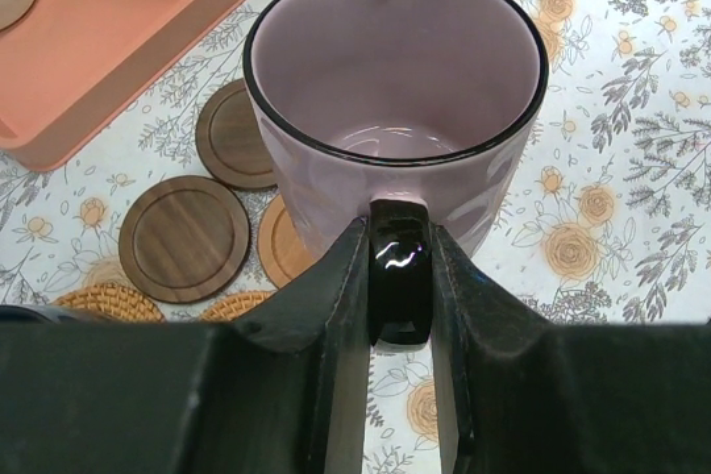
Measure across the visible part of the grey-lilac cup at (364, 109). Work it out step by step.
Physical size ≈ 7.6 cm
Edges: (255, 111), (539, 108)
Apparent size = √((539 − 255)² + (111 − 108)²) = 284 px
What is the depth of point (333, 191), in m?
0.137
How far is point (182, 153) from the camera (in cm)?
38.1
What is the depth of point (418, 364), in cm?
35.4
